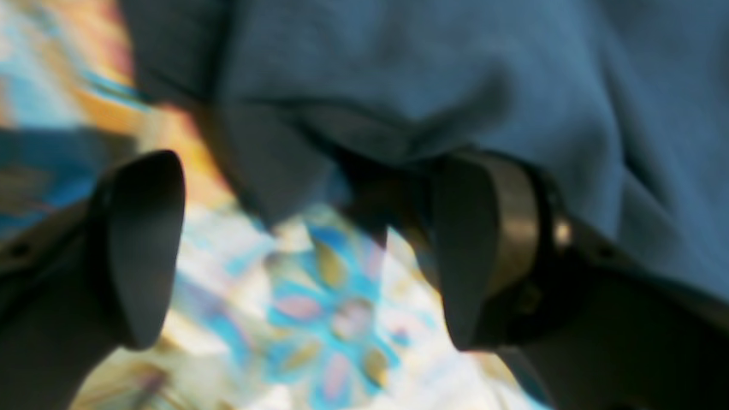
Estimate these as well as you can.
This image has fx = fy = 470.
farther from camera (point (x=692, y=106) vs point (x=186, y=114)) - Point (x=692, y=106).
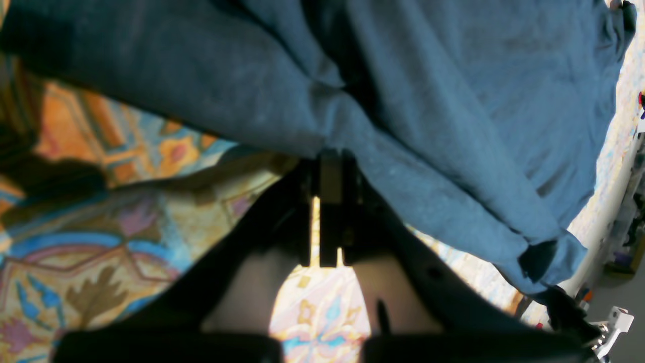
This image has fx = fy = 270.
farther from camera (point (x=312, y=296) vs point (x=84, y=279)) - Point (x=312, y=296).
